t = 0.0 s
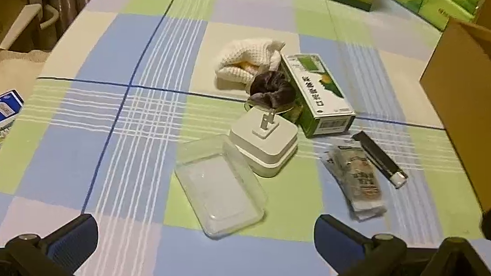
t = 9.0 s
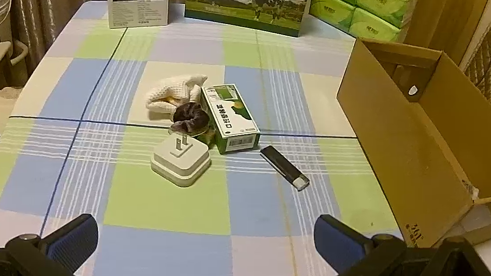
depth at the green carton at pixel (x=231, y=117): 46.3 cm.
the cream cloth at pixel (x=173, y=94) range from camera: 47.4 cm.
